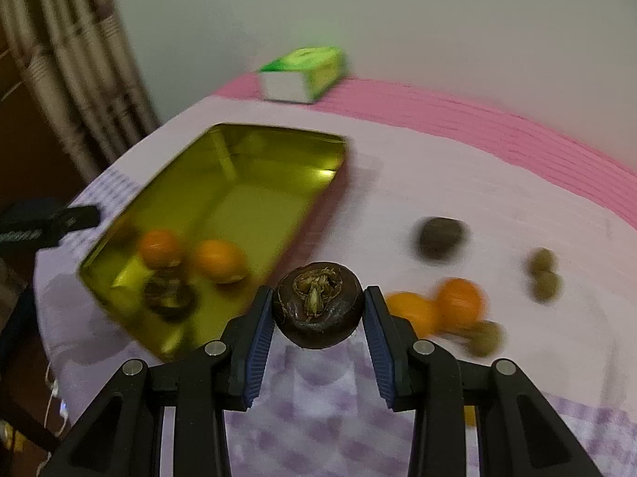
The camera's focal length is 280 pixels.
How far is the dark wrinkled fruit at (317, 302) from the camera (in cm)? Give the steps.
Actual span ≈ 3.4 cm
Edges: (304, 266), (332, 345)
Span in the image = √((332 - 304)² + (345 - 266)²) = 84 px
Depth = focal length × actual span / span in the image = 280 × 3.4 / 84 = 11.3 cm
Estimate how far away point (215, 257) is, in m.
0.203
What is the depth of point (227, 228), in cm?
26.2
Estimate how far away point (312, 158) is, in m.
0.292
